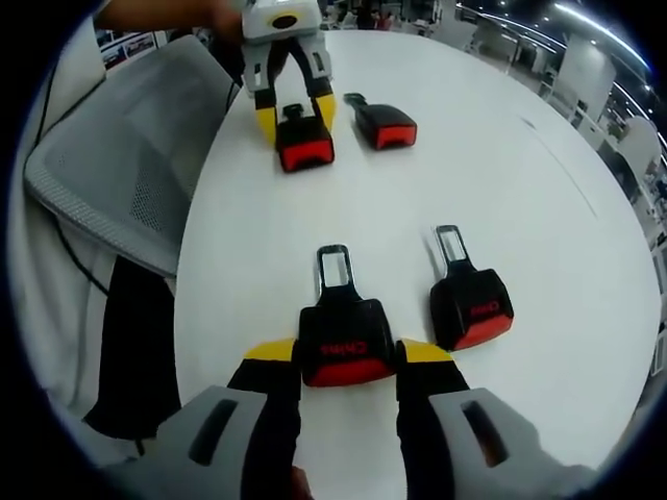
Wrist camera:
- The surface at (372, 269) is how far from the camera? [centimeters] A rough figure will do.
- 16 cm
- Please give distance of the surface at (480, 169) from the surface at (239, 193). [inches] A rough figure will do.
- 11 in
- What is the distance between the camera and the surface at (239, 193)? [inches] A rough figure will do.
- 8 in
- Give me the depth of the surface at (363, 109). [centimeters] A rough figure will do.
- 22 cm
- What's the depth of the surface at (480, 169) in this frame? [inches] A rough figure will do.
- 9 in
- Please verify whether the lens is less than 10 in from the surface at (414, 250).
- Yes
